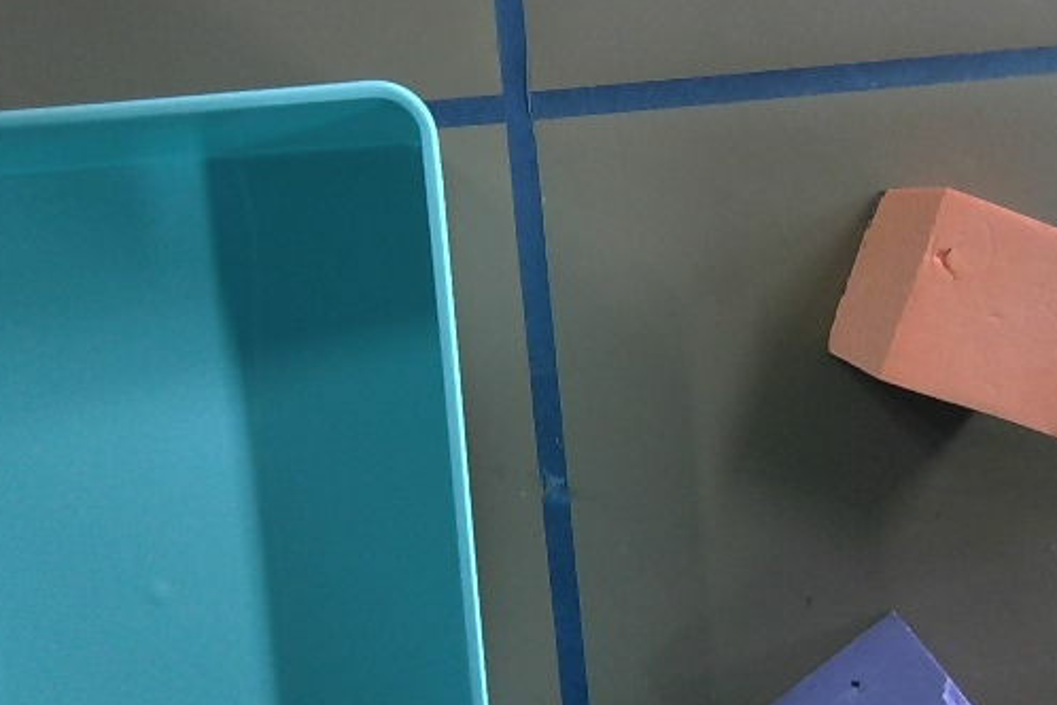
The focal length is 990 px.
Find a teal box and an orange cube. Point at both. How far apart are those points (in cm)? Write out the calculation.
Teal box: at (185, 504), depth ~ 34.3 cm
Orange cube: at (977, 306), depth ~ 29.7 cm
Difference in the image plane ~ 26.6 cm
Depth difference = 34.3 - 29.7 = 4.6 cm
Straight-line distance = sqrt(difference in the image plane**2 + depth difference**2) = sqrt(26.6**2 + 4.6**2) = 27.0 cm
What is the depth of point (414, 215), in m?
0.340
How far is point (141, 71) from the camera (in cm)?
33.4
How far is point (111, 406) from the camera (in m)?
0.339
